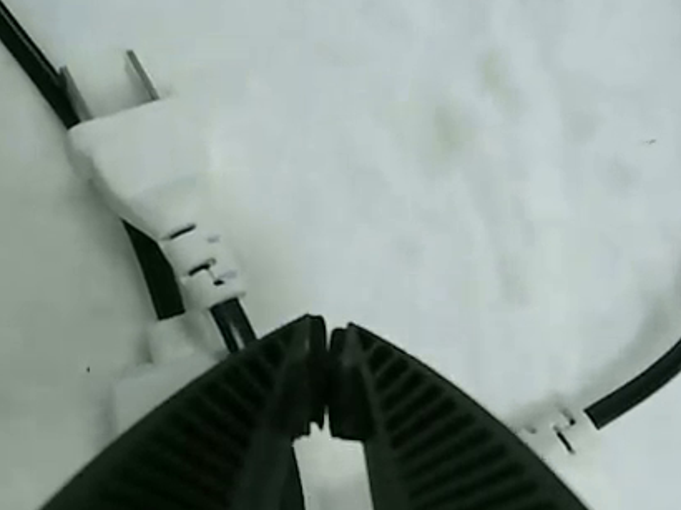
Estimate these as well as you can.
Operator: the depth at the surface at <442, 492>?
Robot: Approximately 9.0 cm.
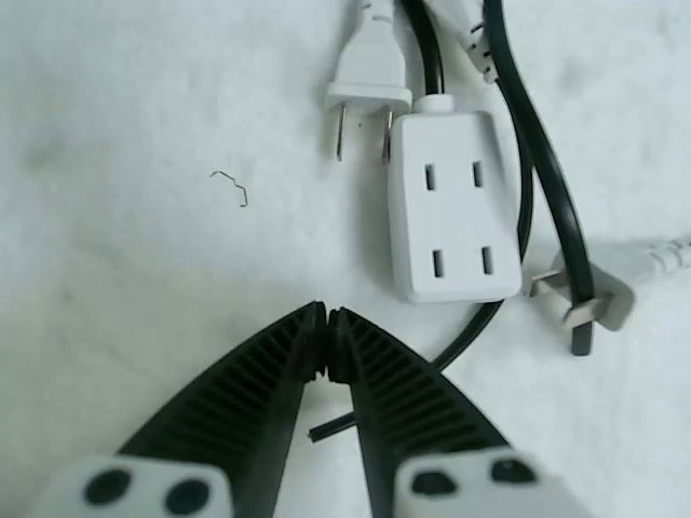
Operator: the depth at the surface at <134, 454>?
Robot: Approximately 8.1 cm.
